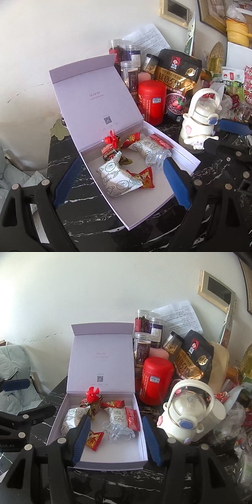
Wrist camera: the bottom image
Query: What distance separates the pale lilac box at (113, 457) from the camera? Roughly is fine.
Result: 241mm
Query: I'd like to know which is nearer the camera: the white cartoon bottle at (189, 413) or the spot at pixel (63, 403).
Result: the white cartoon bottle at (189, 413)
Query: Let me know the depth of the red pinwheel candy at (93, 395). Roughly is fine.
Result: 333mm
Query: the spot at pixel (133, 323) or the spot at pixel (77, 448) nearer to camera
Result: the spot at pixel (77, 448)
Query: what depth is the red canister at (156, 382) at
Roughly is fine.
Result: 362mm
